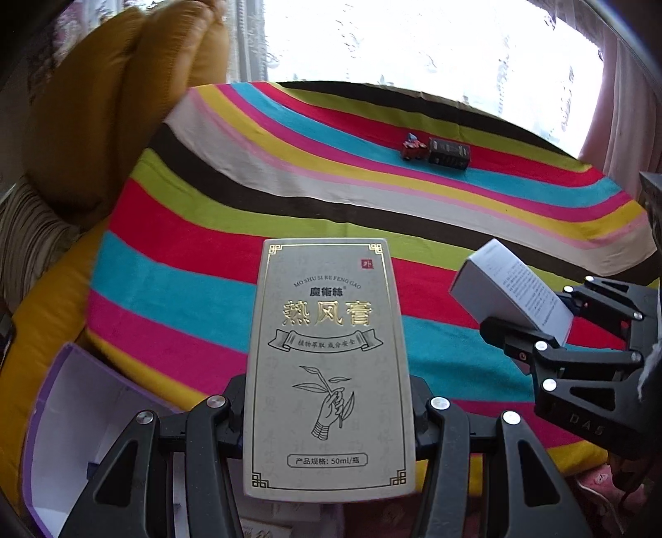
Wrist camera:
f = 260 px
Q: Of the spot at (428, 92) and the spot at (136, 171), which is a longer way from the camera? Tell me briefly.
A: I'd go with the spot at (428, 92).
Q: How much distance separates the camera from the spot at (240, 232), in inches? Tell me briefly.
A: 11.1 in or so.
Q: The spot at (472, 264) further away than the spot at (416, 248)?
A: No
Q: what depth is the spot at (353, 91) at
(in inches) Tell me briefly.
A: The spot at (353, 91) sits about 18.0 in away.
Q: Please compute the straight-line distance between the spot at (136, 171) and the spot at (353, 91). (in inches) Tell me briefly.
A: The distance is about 18.5 in.
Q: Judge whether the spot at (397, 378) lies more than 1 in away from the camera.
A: Yes
